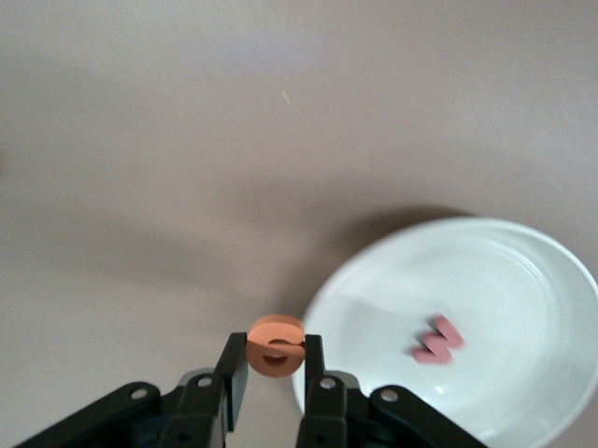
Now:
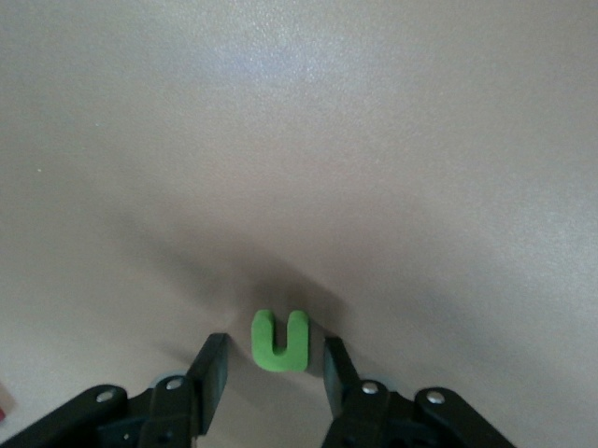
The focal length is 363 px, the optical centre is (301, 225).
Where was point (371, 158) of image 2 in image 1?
out of view
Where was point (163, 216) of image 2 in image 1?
out of view
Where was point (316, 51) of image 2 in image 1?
out of view
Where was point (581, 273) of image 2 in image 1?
[131, 31]
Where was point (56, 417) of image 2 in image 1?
on the gripper
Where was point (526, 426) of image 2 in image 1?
[160, 163]
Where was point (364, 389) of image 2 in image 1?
on the gripper
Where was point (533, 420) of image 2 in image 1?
[162, 157]
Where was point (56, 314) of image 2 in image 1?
out of view
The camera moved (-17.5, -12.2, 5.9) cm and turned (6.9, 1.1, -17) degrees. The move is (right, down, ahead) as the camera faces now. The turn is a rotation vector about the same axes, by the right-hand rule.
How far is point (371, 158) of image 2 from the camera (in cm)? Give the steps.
In image 1: out of view, so can't triangulate
Depth by eye ≈ 13.8 cm
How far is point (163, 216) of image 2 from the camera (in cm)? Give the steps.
In image 1: out of view, so can't triangulate
Depth by eye ≈ 14.7 cm
